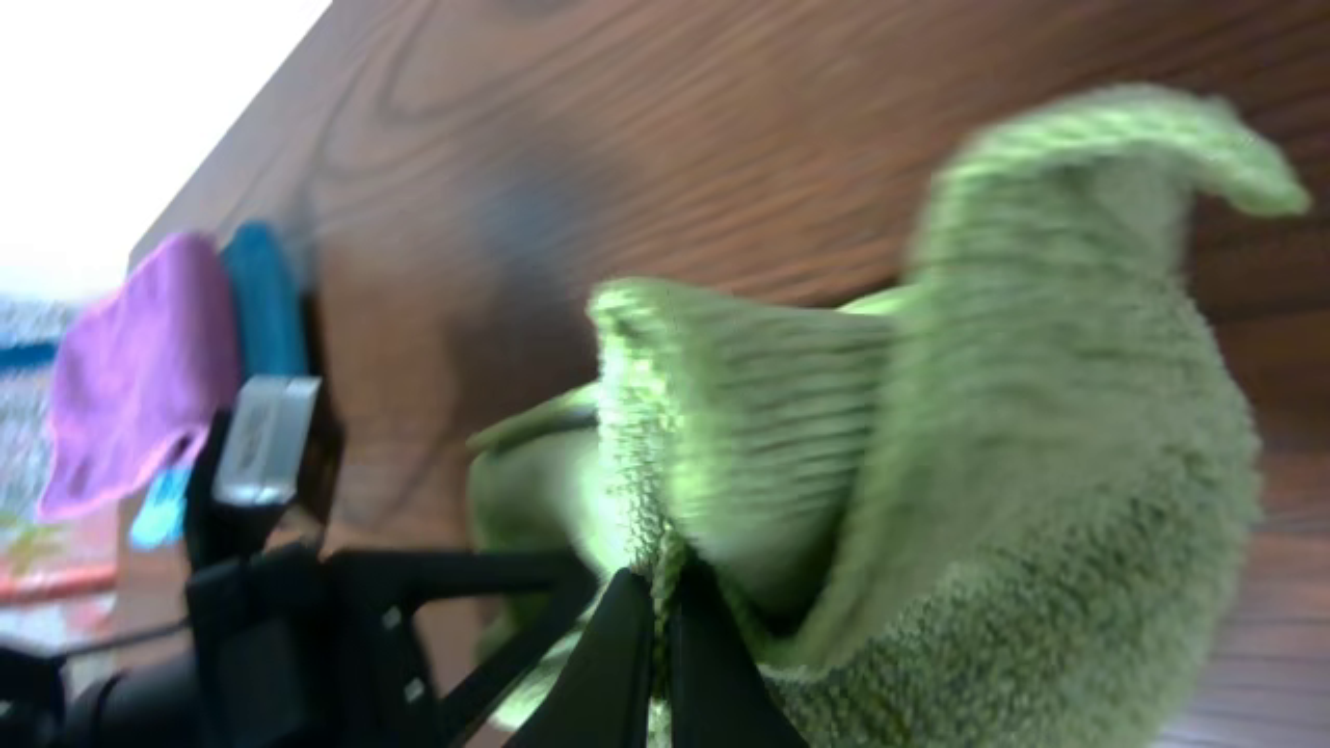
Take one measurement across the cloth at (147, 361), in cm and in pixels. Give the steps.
Physical span ≈ 13.7 cm
Opposite edges: (134, 490), (160, 246)
Apparent span = √((160 - 134)² + (490 - 246)²) = 245 px
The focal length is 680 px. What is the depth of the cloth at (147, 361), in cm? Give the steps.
Distance from the camera = focal length × physical span / apparent span = 680 × 13.7 / 245 = 38.0 cm
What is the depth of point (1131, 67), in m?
0.137
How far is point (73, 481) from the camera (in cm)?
39.4
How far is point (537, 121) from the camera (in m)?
0.268
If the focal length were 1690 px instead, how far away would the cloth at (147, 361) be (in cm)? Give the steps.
Distance from the camera = focal length × physical span / apparent span = 1690 × 13.7 / 245 = 94.5 cm
